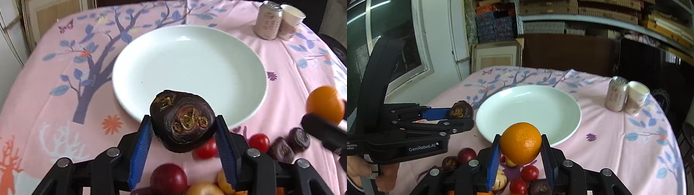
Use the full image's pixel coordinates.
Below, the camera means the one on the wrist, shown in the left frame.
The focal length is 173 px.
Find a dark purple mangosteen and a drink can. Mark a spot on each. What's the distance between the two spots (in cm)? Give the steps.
Dark purple mangosteen: at (182, 120), depth ~ 10.6 cm
Drink can: at (268, 20), depth ~ 37.2 cm
Difference across the image ~ 26.8 cm
Depth difference = 37.2 - 10.6 = 26.6 cm
Straight-line distance = sqrt(difference across the image**2 + depth difference**2) = sqrt(26.8**2 + 26.6**2) = 37.8 cm
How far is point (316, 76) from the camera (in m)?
0.309
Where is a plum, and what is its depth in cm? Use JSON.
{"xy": [168, 178], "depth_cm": 15.5}
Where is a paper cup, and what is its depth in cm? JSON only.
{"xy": [291, 22], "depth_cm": 36.4}
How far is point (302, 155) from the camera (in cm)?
19.7
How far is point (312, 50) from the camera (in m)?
0.375
